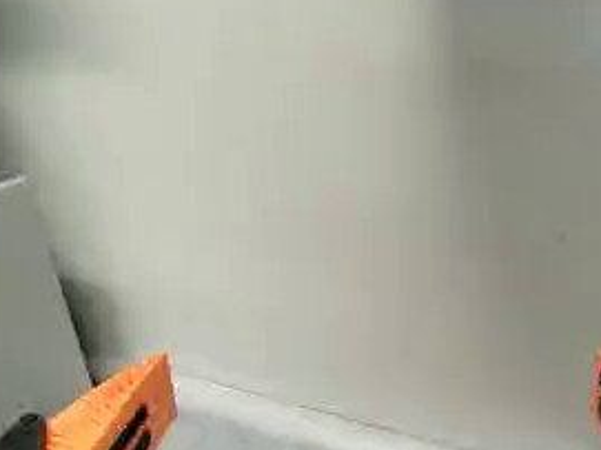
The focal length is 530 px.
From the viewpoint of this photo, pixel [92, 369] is 23.1 inches away.
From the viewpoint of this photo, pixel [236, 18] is 14.5 inches away.
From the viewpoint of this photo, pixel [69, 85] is 18.2 inches away.
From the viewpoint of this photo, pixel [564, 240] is 12.5 inches away.
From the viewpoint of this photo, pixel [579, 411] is 14.1 inches away.
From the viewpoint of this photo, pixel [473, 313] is 14.5 inches away.
